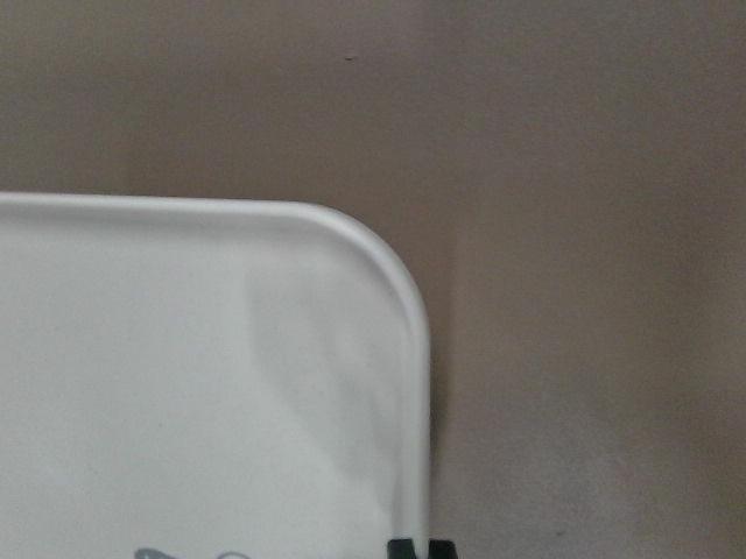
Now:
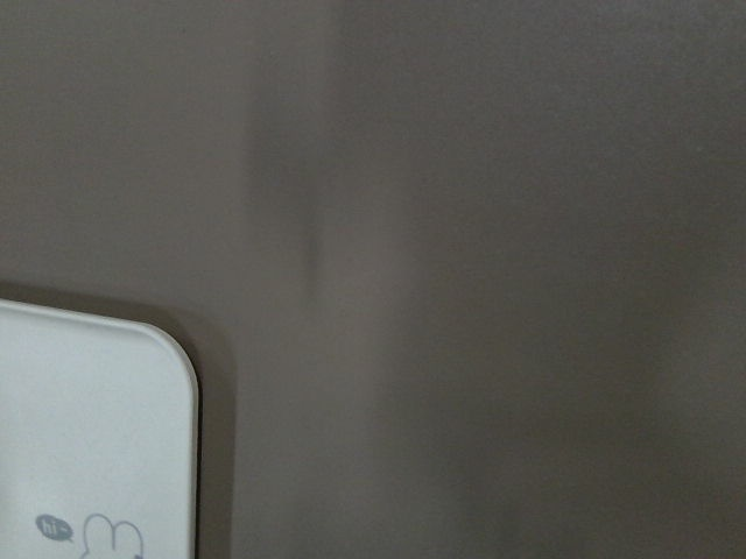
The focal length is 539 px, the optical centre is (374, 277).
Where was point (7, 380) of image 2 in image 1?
out of view
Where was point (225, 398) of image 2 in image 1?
out of view
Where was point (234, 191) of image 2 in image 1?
out of view
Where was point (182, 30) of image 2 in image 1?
out of view
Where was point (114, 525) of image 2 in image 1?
out of view
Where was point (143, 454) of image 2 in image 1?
out of view
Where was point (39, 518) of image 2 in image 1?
out of view
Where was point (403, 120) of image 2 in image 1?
out of view
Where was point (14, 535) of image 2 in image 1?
out of view
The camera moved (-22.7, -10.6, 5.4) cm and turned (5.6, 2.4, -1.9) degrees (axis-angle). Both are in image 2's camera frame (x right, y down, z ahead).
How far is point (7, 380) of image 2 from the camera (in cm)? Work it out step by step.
In image 1: out of view, so can't triangulate
Depth by eye ≈ 32.1 cm
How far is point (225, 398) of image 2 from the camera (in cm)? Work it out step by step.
In image 1: out of view, so can't triangulate
Depth by eye ≈ 27.4 cm
